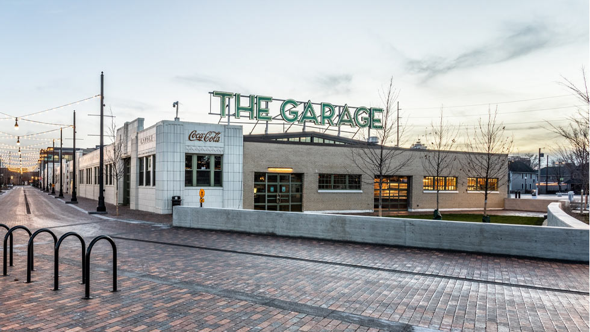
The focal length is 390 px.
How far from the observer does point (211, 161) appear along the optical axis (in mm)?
23375

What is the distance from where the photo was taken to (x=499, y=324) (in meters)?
5.34

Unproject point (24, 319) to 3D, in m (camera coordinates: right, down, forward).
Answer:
(-3.75, 2.12, 5.38)

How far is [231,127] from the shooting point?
2372 centimetres

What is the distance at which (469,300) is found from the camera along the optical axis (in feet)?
20.8

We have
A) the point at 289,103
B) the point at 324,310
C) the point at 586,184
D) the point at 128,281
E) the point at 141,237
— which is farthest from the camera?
the point at 289,103

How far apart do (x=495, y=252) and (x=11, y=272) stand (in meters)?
11.3

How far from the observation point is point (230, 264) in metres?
8.93

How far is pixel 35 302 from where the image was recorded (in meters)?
6.09

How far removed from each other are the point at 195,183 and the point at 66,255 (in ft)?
43.3

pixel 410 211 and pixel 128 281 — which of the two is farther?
pixel 410 211

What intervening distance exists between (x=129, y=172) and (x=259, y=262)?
24.5 m

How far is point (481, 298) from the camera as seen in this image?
648cm

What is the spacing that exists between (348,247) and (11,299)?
25.6ft

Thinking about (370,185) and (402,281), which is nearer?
(402,281)

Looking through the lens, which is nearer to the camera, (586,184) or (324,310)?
(324,310)

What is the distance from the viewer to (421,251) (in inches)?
415

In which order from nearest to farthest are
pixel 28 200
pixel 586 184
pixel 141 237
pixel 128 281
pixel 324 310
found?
pixel 324 310, pixel 128 281, pixel 141 237, pixel 586 184, pixel 28 200

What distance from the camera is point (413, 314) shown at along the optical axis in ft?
18.7

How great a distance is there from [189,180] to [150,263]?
46.8ft

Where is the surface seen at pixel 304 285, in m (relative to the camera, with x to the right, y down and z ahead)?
(0.17, 2.21, 7.21)

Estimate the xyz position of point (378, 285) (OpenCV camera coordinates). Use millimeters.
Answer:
(1552, 2218, 7238)

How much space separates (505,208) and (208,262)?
32.1 metres
